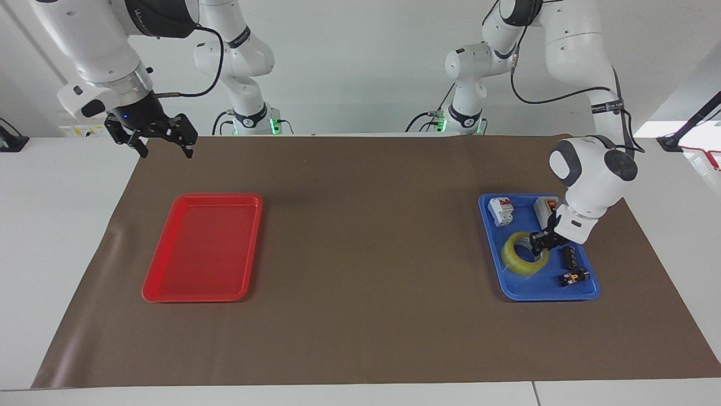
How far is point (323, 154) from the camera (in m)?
1.198
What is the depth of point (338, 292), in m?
0.907
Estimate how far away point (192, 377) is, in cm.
78.5
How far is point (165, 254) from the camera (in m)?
0.944
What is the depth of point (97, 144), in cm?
119.9
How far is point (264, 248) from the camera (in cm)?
97.8
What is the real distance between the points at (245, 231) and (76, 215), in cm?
51.3
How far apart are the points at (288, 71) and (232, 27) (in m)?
0.725
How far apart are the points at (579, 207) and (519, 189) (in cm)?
36.7
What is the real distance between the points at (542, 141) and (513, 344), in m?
0.757
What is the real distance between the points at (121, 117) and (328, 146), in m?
0.703
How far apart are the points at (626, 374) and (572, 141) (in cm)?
56.0
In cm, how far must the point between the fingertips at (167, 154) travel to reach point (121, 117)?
14.4
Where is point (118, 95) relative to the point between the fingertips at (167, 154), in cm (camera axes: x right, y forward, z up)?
2.6, -18.3, 6.5
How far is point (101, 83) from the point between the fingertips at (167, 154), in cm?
21.8
